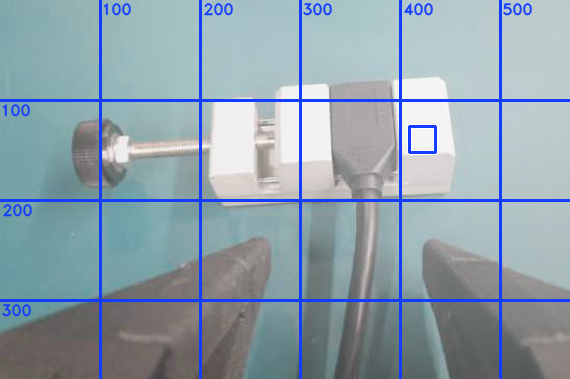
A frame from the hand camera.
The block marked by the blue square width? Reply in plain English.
Maybe 14 millimetres.

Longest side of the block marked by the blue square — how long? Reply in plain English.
I'd guess 31 millimetres.

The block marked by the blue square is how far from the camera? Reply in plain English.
168 millimetres.

